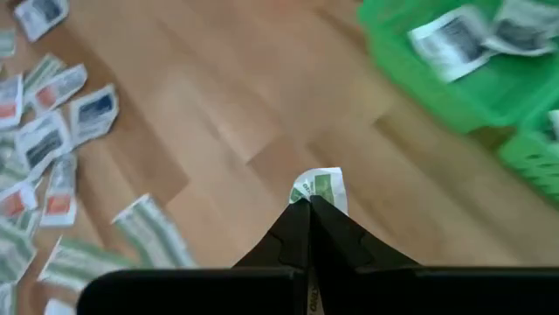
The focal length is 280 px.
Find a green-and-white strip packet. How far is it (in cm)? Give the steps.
Location: (150, 231)
Edge pixels: (139, 253), (175, 226)
Apparent size = √((175 − 139)² + (253 − 226)²) = 45 px
True size ≈ 3.6 cm
Distance from the camera = focal length × true size ÷ apparent size = 280 × 3.6 ÷ 45 = 22.4 cm
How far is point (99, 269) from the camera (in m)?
0.22
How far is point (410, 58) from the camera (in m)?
0.17
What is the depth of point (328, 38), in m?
0.24
